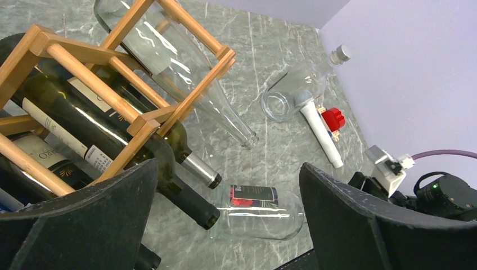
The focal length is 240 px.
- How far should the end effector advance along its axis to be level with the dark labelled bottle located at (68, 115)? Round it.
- About 3 in along the axis.
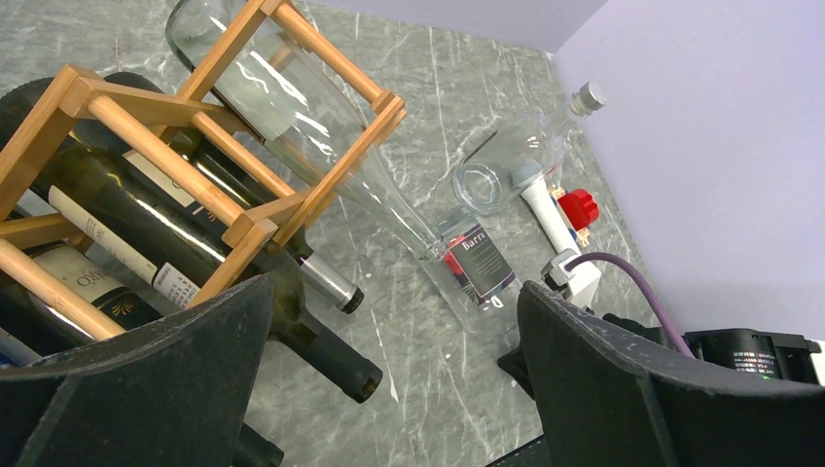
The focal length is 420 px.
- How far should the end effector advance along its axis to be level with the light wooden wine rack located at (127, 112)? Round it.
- About 4 in along the axis.
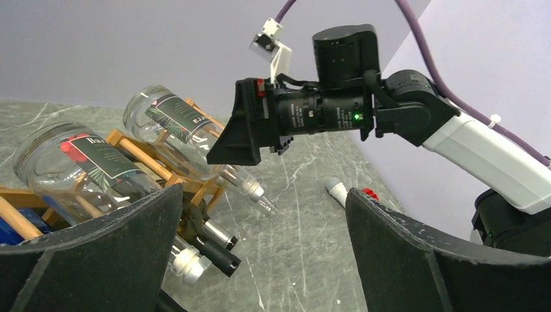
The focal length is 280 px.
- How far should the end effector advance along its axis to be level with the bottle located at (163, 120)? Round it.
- About 8 in along the axis.
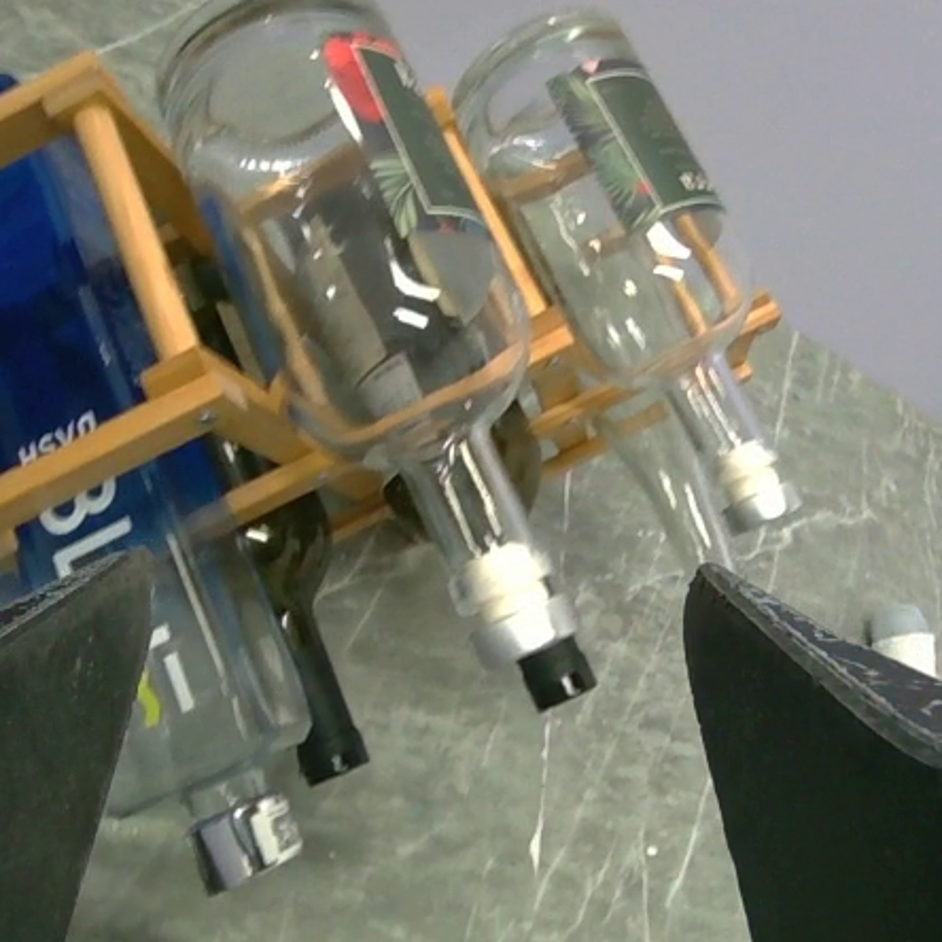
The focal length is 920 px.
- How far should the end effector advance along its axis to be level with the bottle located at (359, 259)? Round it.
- About 6 in along the axis.
